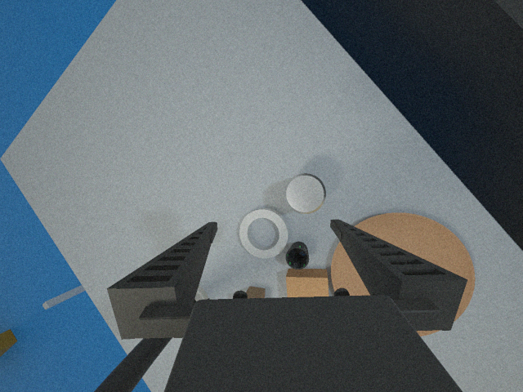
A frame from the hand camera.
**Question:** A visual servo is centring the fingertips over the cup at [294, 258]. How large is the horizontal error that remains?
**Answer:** 13.3cm.

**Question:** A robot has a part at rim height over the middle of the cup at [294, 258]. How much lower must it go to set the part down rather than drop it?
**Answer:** 5.3cm.

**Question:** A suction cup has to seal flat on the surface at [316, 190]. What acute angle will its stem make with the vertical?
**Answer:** 0 deg.

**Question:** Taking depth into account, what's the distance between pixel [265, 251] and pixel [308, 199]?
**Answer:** 18.6cm.

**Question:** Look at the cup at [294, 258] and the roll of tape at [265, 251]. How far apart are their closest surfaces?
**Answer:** 1.1cm.

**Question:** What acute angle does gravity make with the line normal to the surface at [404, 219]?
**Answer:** 25 deg.

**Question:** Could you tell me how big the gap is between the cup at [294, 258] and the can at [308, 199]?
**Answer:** 7.8cm.

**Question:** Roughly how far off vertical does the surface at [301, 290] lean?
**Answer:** 90 deg.

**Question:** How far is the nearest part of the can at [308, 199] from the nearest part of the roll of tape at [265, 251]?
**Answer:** 4.5cm.

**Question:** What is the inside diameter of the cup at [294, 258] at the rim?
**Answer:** 4.3cm.

